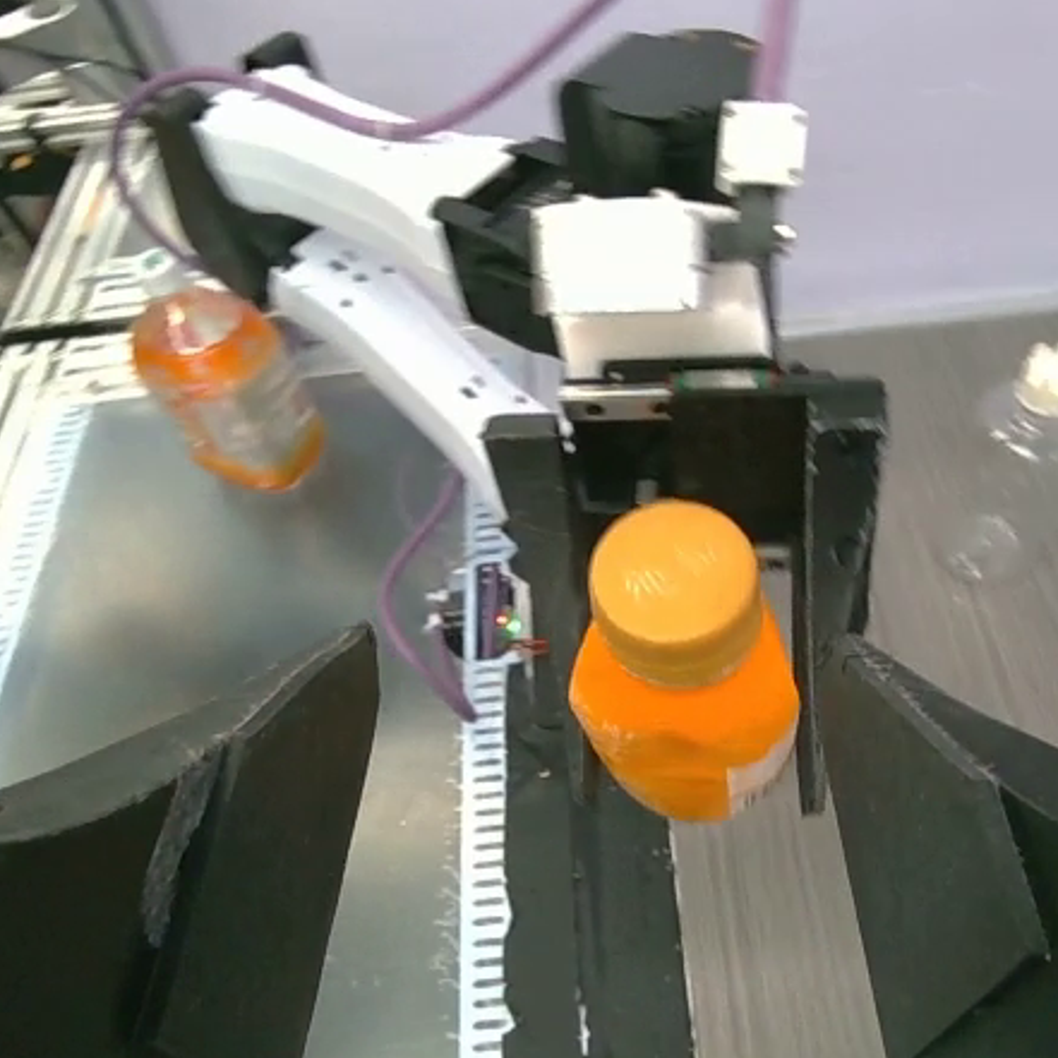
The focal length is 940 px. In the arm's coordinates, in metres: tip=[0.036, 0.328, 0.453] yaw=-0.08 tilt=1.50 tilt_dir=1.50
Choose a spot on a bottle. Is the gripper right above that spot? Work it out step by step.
Bottle: at (684, 694)
Spot straight below the gripper: (668, 1037)
Error right in the picture ≈ 0.015 m
Error up in the picture ≈ 0.024 m
Picture right, in the arm's axes = (cos(yaw), sin(yaw)) = (cos(-0.08), sin(-0.08)) = (0.997, -0.080)
Picture up, in the arm's axes = (-sin(yaw), cos(yaw)) = (0.080, 0.997)
Move = error right × picture right + error up × picture up = 0.015 × (0.997, -0.080) + 0.024 × (0.080, 0.997) = (0.017, 0.023) m
Goal = tip + move = (0.036, 0.328) + (0.017, 0.023) = (0.053, 0.351) m
Length of the move = √(0.017² + 0.023²) = 0.029 m
Lined up (within 0.02 m)? 0.029 ≥ 0.02, so no
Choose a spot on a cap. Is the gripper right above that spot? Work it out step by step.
Cap: at (672, 567)
Spot straight below the gripper: (668, 1037)
Error right in the picture ≈ 0.014 m
Error up in the picture ≈ 0.041 m
Picture right, in the arm's axes = (cos(yaw), sin(yaw)) = (cos(-0.08), sin(-0.08)) = (0.997, -0.080)
Picture up, in the arm's axes = (-sin(yaw), cos(yaw)) = (0.080, 0.997)
Move = error right × picture right + error up × picture up = 0.014 × (0.997, -0.080) + 0.041 × (0.080, 0.997) = (0.017, 0.040) m
Goal = tip + move = (0.036, 0.328) + (0.017, 0.040) = (0.053, 0.368) m
Length of the move = √(0.017² + 0.040²) = 0.043 m
Lined up (within 0.02 m)? 0.043 ≥ 0.02, so no
